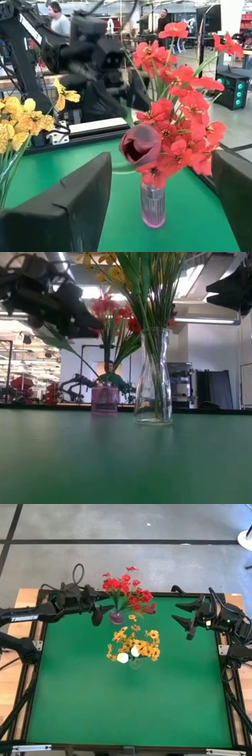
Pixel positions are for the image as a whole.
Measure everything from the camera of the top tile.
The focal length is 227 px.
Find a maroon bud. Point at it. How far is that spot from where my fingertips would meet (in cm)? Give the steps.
Where the fingertips would meet: at (159, 162), depth: about 10.9 cm
Maroon bud: at (139, 144), depth: about 19.3 cm
Forward = object depth - fingertip depth = 19.3 - 10.9 = 8.4 cm
Right of the fingertips: about -0.8 cm
Down from the fingertips: about -0.1 cm
Straight-line distance = sqrt(forward^2 + right^2 + down^2) = sqrt(8.4^2 + (-0.8)^2 + (-0.1)^2) = 8.4 cm
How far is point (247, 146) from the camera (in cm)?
231.3
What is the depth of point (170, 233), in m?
0.39
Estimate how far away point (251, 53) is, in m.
3.00
